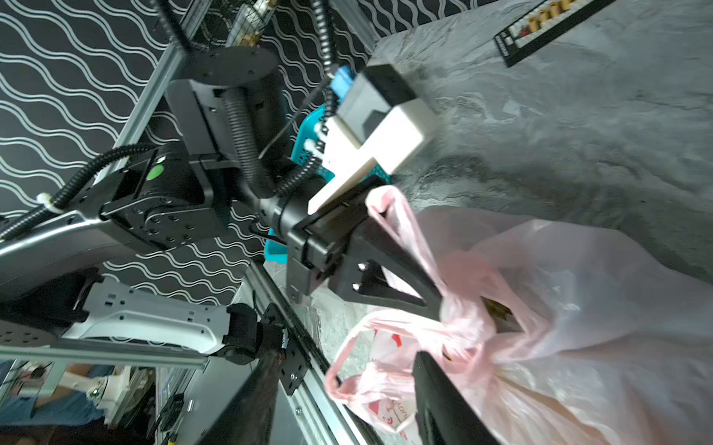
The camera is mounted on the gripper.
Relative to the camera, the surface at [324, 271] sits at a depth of 17.9 centimeters.
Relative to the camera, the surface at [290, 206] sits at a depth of 19.6 centimeters.
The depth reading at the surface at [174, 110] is 18.0 centimeters.
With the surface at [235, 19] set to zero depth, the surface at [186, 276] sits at 21.1 centimeters.
